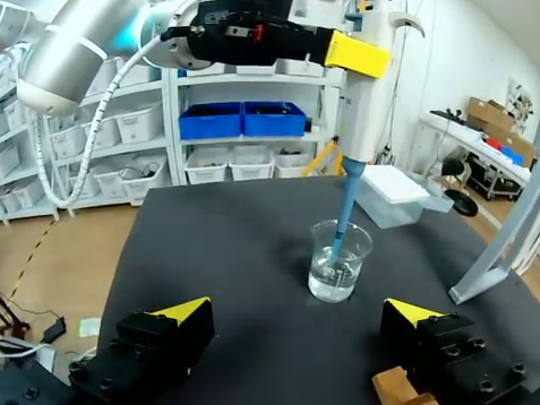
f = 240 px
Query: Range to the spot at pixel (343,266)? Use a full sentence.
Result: The camera is separated from the spot at pixel (343,266) by 23 centimeters.
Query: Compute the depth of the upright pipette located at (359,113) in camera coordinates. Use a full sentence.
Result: The distance between the lens and the upright pipette located at (359,113) is 16 centimeters.
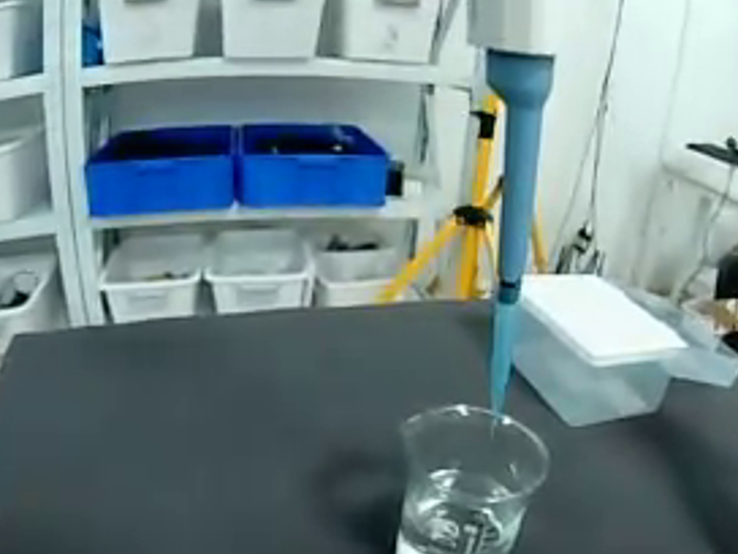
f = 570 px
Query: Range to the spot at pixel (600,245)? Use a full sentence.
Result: The camera is separated from the spot at pixel (600,245) by 262 centimeters.
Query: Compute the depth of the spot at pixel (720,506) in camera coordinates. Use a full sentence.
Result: The distance between the lens and the spot at pixel (720,506) is 32 centimeters.
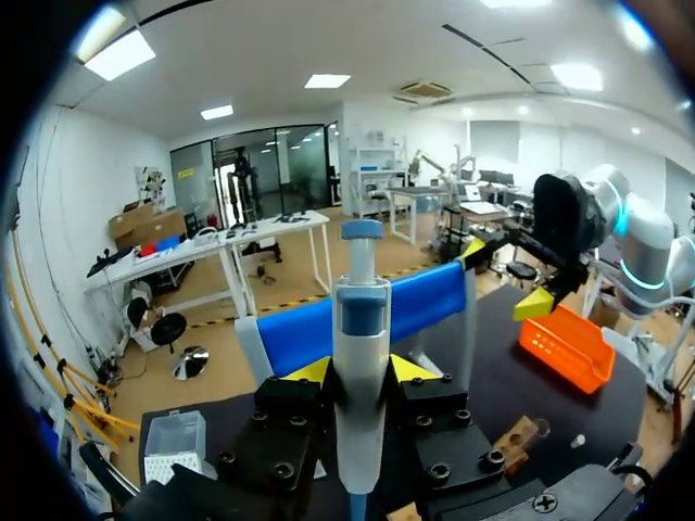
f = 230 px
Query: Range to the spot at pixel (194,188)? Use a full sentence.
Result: The camera is separated from the spot at pixel (194,188) by 415 centimeters.
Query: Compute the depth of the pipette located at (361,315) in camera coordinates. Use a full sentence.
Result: The distance between the lens and the pipette located at (361,315) is 10 centimeters.
